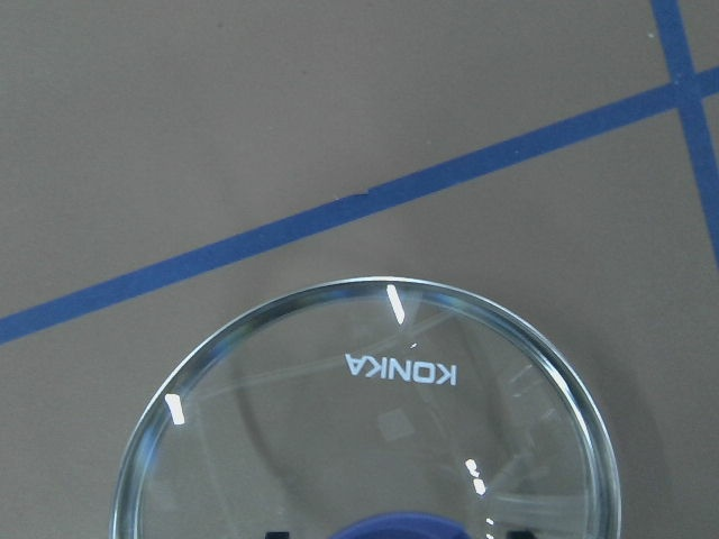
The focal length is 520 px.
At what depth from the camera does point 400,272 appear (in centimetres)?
21.7

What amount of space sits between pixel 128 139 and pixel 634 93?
0.664 ft

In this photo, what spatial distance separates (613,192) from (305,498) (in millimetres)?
179

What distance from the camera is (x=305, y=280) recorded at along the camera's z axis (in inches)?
8.53

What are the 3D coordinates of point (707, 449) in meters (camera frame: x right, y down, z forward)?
(0.152, 0.078, 0.226)

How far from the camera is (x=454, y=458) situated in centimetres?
21.4

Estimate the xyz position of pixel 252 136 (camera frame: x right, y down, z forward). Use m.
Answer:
(-0.043, -0.054, 0.209)

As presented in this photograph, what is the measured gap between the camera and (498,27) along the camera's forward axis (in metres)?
0.204

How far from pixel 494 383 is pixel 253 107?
14.7cm

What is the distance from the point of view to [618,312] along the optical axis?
21.9 centimetres

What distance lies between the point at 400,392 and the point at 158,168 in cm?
13.3

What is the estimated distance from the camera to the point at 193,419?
0.694 feet

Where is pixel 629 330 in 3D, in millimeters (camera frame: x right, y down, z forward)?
(114, 25, 220)

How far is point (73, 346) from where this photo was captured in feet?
0.721

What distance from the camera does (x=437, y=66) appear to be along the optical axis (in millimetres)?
206

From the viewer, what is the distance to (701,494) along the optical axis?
22.9 centimetres

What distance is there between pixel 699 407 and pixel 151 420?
8.98 inches

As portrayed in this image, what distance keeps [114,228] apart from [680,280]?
0.235 metres
